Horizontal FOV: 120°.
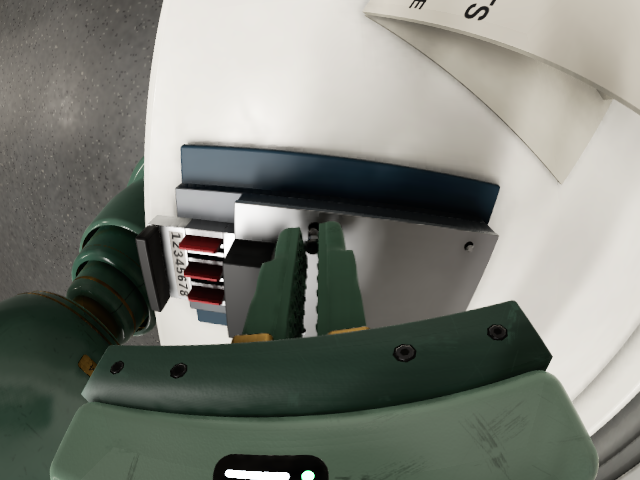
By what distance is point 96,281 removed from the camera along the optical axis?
47.8 cm

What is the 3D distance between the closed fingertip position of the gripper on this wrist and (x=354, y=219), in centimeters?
2.8

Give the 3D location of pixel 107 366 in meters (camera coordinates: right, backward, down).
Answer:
(-0.057, -0.063, 0.034)

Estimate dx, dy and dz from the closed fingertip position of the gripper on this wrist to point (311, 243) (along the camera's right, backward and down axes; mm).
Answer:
(-1, 4, 1)

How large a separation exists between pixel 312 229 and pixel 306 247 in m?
0.016

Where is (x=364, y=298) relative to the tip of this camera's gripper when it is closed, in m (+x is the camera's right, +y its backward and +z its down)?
(0.032, -0.038, 0.036)

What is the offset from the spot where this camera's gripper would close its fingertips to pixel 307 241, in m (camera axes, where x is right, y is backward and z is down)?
(-0.003, 0.005, 0.000)

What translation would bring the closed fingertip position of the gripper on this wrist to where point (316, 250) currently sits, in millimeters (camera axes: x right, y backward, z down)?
(2, 3, 4)

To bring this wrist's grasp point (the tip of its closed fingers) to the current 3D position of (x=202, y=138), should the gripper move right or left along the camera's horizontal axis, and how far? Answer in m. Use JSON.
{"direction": "left", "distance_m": 0.071}

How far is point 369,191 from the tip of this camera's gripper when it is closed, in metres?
0.058

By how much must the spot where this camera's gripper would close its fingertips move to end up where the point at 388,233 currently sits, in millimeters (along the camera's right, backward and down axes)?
(42, -16, -5)

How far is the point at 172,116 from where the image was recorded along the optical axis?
0.557ft

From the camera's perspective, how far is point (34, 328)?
0.875 feet

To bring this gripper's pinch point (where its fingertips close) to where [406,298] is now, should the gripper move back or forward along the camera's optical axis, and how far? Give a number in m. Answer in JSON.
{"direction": "forward", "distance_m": 0.038}

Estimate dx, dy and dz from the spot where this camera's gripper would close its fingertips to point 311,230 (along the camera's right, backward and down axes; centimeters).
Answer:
(-0.1, -0.7, -0.6)

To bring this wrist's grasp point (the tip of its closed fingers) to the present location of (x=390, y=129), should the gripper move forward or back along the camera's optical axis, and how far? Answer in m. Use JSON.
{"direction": "forward", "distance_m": 0.023}

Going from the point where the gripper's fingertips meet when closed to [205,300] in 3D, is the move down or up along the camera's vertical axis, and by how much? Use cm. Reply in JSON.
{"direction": "down", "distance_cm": 3.8}

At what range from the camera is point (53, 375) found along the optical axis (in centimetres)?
25.9
